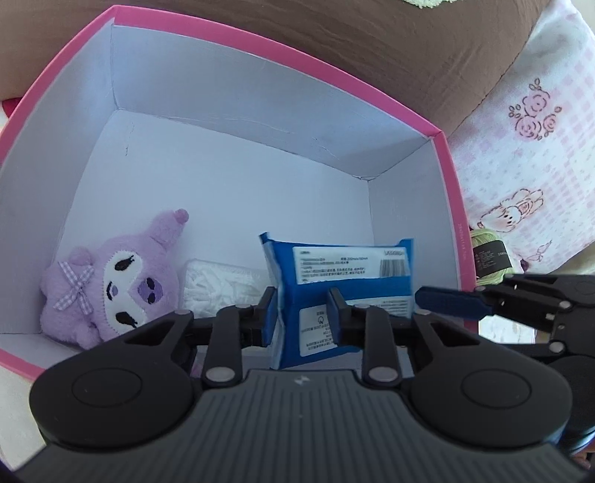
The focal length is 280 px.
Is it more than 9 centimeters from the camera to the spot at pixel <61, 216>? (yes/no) Yes
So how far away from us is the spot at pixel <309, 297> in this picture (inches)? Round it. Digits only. 6
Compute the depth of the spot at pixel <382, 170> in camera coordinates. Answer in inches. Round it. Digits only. 11
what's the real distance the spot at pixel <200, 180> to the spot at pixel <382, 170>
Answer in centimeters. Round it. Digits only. 18
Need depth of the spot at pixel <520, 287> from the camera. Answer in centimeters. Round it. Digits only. 14
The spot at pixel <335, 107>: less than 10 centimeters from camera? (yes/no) No
